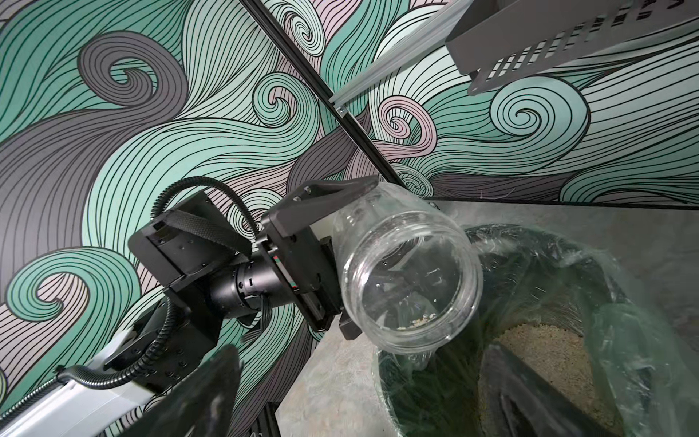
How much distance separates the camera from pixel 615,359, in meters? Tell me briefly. The scene depth at pixel 615,359 is 0.140 metres.
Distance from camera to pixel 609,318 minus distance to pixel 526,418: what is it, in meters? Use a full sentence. Behind pixel 526,418, at a greater camera distance, sits pixel 609,318, by 0.078 metres.
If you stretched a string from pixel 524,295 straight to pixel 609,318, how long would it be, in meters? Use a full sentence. A straight line from pixel 524,295 to pixel 609,318 would be 0.121 metres long.
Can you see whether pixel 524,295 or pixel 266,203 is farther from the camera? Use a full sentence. From the camera's viewpoint, the farther of pixel 524,295 and pixel 266,203 is pixel 266,203.
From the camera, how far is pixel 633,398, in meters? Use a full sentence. The distance from the camera to pixel 633,398 comes out to 0.126 metres.
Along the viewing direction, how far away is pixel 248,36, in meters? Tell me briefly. Pixel 248,36 appears at a camera distance of 0.603 metres.
